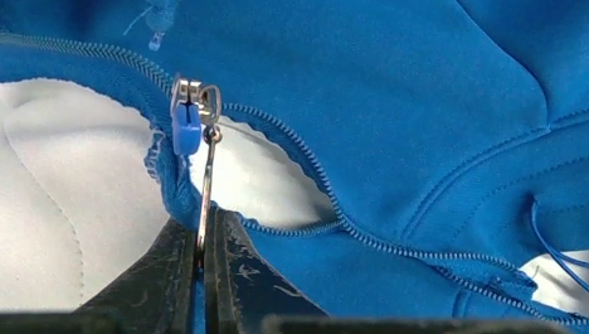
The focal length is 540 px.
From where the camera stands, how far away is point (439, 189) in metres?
0.29

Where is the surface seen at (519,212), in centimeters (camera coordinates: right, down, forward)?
(11.5, 2.3, 30.0)

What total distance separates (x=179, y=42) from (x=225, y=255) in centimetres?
18.5

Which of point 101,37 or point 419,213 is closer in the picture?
point 101,37

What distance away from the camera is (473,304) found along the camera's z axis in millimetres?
294

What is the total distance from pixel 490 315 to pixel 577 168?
0.09m

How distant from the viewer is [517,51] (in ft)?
0.89

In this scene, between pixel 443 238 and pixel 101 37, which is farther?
pixel 443 238

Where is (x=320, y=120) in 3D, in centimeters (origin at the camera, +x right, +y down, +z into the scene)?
(1.2, -2.4, 28.1)

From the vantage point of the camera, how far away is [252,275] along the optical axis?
0.308ft

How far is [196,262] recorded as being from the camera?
0.339 feet

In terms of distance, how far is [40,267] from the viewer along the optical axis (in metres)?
0.23

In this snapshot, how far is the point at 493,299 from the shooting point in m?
0.29

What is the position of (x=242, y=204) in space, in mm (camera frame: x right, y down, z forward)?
(-29, 20, 287)

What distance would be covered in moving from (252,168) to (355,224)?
0.207 ft

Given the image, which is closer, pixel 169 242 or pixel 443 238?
pixel 169 242

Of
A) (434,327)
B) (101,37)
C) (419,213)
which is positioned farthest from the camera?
(419,213)

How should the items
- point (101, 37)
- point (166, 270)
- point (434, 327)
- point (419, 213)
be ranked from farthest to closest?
point (419, 213) > point (101, 37) > point (166, 270) > point (434, 327)

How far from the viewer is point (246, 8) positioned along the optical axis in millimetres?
263

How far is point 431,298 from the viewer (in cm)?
29.3

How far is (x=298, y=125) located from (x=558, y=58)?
0.402 feet

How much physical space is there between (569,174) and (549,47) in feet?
0.21

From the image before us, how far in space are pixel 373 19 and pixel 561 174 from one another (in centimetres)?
12.1
